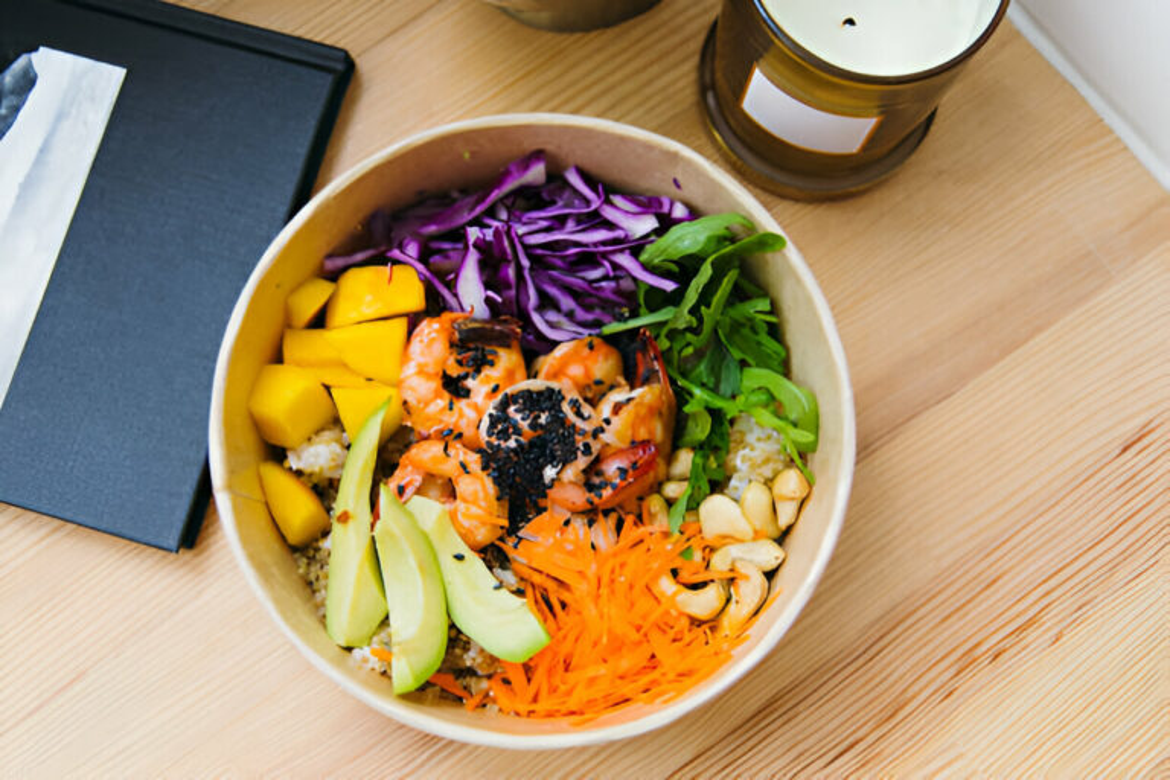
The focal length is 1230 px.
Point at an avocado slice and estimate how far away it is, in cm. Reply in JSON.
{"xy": [355, 547], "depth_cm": 33.5}
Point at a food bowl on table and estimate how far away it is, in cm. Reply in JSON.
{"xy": [480, 169], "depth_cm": 36.5}
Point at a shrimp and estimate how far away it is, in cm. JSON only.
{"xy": [626, 437], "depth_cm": 34.7}
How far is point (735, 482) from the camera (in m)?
0.357
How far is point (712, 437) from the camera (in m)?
0.359
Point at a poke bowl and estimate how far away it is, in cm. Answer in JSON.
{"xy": [511, 471], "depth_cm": 34.5}
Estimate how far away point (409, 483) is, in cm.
34.6
